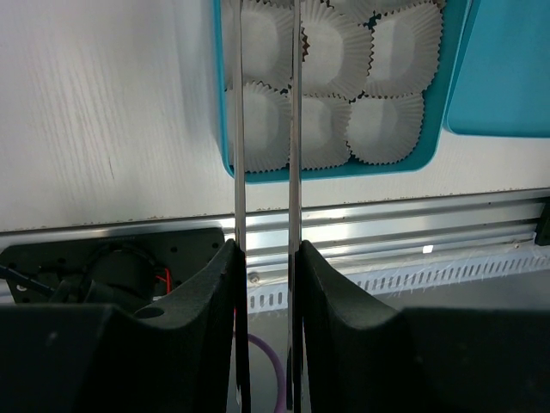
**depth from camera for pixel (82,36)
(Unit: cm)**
about 24.6 centimetres

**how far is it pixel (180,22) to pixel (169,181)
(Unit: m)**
about 0.131 metres

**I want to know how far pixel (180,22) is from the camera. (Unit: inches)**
about 10.1 inches

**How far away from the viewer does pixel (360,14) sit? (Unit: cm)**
about 25.5 centimetres

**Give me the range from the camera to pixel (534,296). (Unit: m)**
about 0.511 metres

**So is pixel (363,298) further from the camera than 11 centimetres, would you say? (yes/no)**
no

